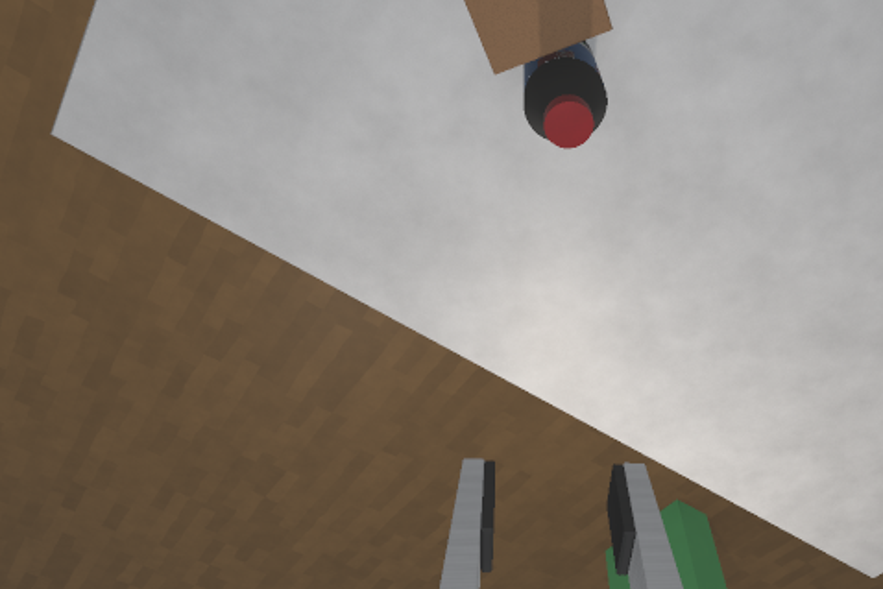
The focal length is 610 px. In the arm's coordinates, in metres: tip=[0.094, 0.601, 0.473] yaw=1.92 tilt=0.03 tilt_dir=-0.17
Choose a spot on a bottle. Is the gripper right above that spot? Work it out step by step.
Bottle: at (564, 95)
Spot straight below the gripper: (533, 28)
Error right in the picture: about 0.018 m
Error up in the picture: about -0.014 m
Picture right, in the arm's axes = (cos(yaw), sin(yaw)) = (cos(1.92), sin(1.92)) = (-0.342, 0.940)
Picture up, in the arm's axes = (-sin(yaw), cos(yaw)) = (-0.940, -0.342)
Move = error right * picture right + error up * picture up = 0.018 * (-0.342, 0.940) + (-0.014) * (-0.940, -0.342) = (0.007, 0.022) m
Target = tip + move = (0.094, 0.601) + (0.007, 0.022) = (0.101, 0.623) m
Distance to move = sqrt(0.007^2 + 0.022^2) = 0.023 m
Lined up (within 0.02 m)? 0.023 >= 0.02, so no
